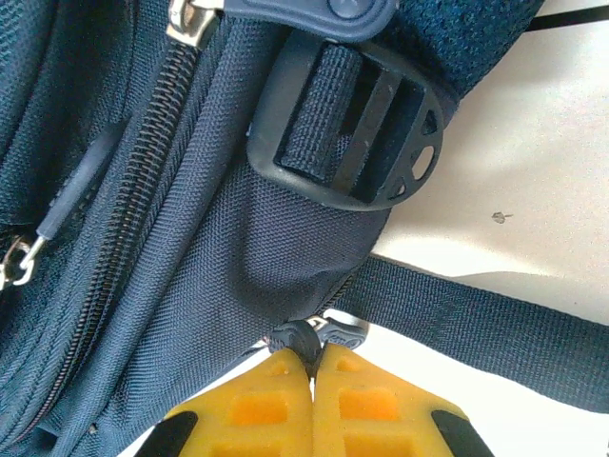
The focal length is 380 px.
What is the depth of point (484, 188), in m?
0.121
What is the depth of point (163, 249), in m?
0.075
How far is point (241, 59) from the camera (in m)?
0.064
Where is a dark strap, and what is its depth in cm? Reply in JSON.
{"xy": [553, 351], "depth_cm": 10.9}
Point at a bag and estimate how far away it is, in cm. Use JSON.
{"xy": [207, 228], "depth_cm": 8.2}
